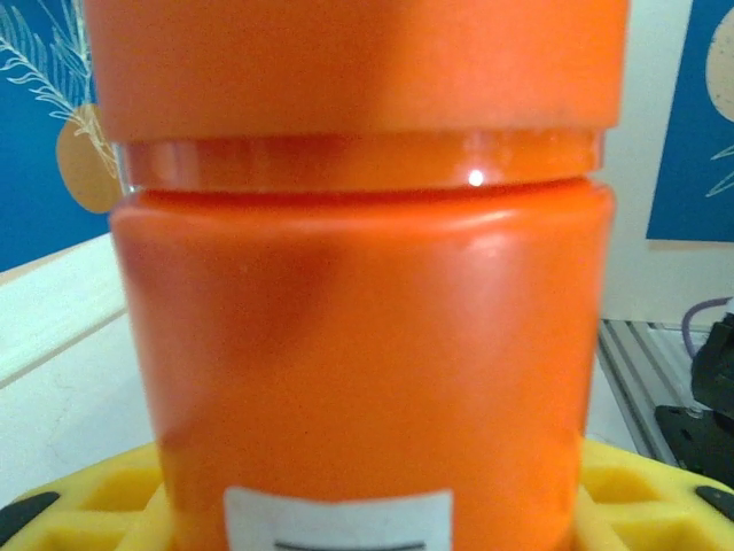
I'd like the distance from the camera to the white label at x=338, y=519. Answer in a sentence.
=> I'd say 5.0 cm.
Roughly how far is the spot at pixel x=604, y=387 from the white label at x=338, y=519 in the actual scene? Tell me briefly.
=> Just about 53.7 cm.
How far are the spot at pixel x=123, y=351 and the orange bottle at x=367, y=344 from each other? Tell me briefly.
=> Close to 66.1 cm.
closer one? the spot at pixel x=329, y=303 / the spot at pixel x=653, y=297
Tell me briefly.
=> The spot at pixel x=329, y=303, I think.
How far does the camera sit from the orange bottle at x=367, y=344? Answer in a sentence.
=> The orange bottle at x=367, y=344 sits about 4.6 cm away.
How far apart, point to point, are the spot at pixel x=373, y=18 and the spot at pixel x=653, y=297? Tell me briefly.
=> About 71.6 cm.
